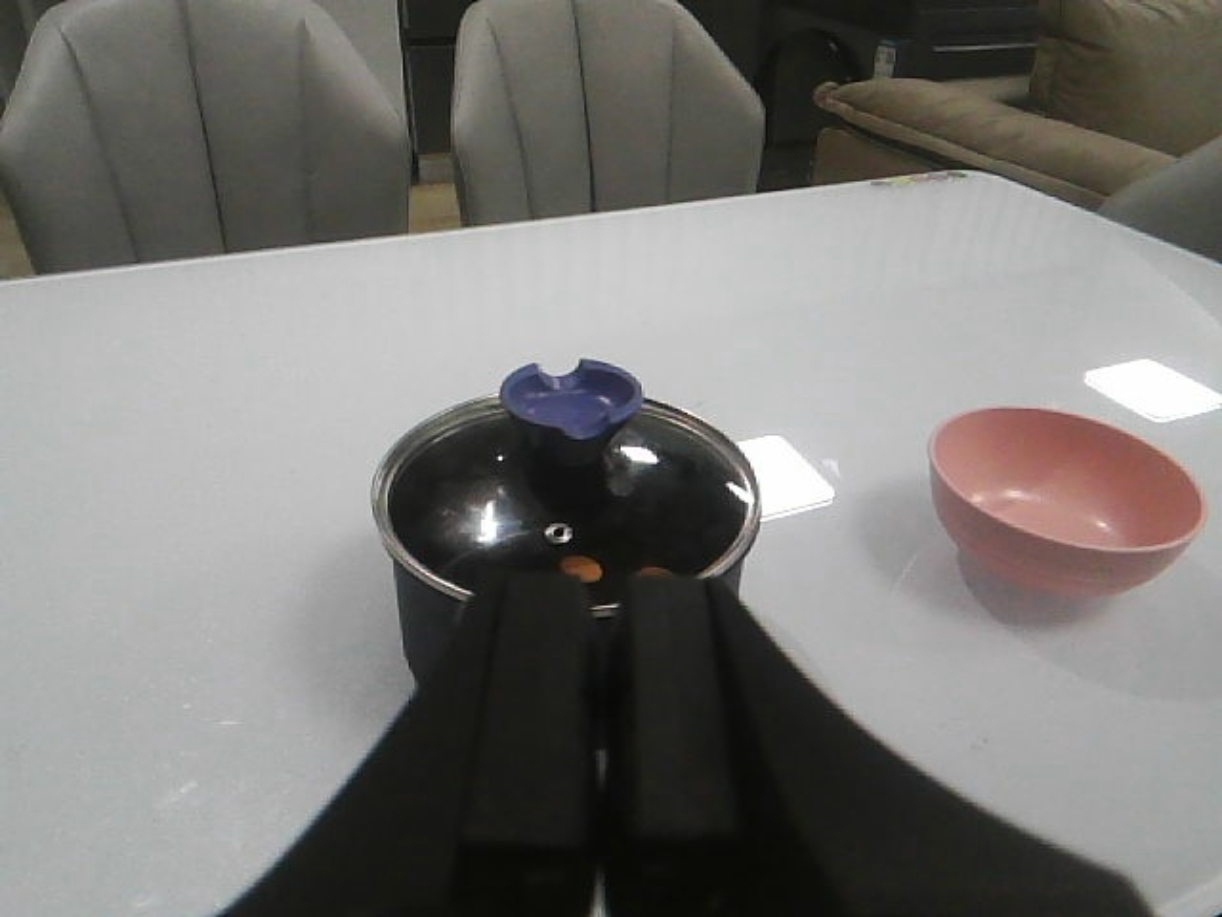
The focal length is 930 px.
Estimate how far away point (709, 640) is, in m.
0.100
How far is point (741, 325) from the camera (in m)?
0.765
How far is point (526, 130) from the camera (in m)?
1.323
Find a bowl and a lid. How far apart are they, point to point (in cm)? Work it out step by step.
Bowl: at (1062, 505), depth: about 53.8 cm
Lid: at (472, 495), depth: about 40.9 cm
Offset in the image plane: about 31.8 cm
Depth offset = 53.8 - 40.9 = 12.9 cm
Straight-line distance = sqrt(offset in the image plane^2 + depth offset^2) = sqrt(31.8^2 + 12.9^2) = 34.3 cm
